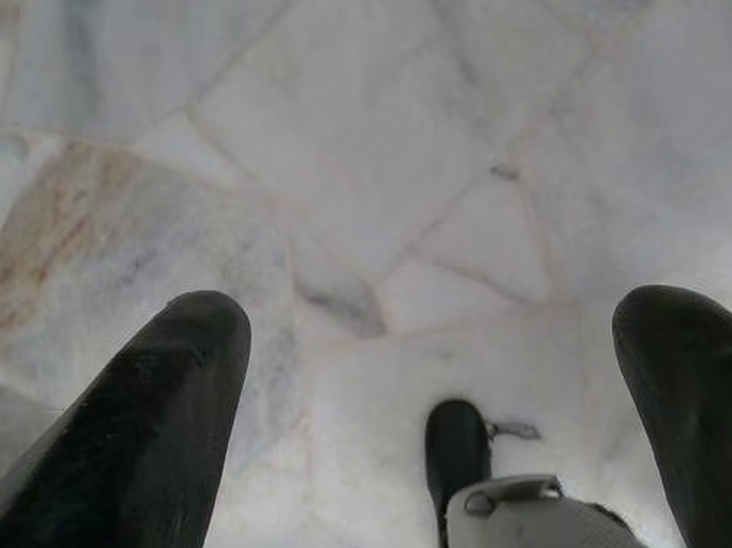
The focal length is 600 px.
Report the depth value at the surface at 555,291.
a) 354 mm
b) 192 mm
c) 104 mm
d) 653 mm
d) 653 mm
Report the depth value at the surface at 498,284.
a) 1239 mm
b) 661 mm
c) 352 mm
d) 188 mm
b) 661 mm
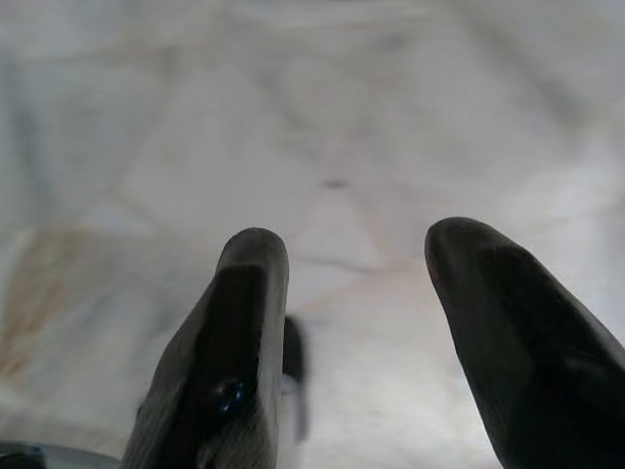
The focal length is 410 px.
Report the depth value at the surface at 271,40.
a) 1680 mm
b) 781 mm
b) 781 mm
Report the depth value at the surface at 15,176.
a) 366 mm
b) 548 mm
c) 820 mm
c) 820 mm
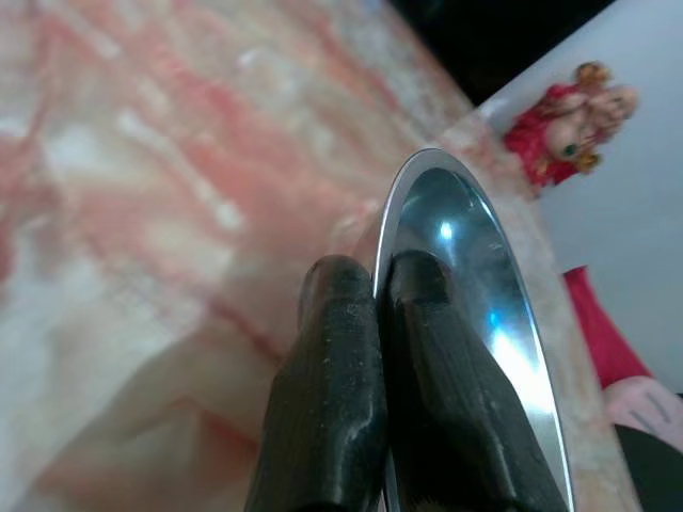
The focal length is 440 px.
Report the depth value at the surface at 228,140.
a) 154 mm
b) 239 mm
b) 239 mm
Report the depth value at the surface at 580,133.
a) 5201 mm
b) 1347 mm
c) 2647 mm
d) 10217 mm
b) 1347 mm
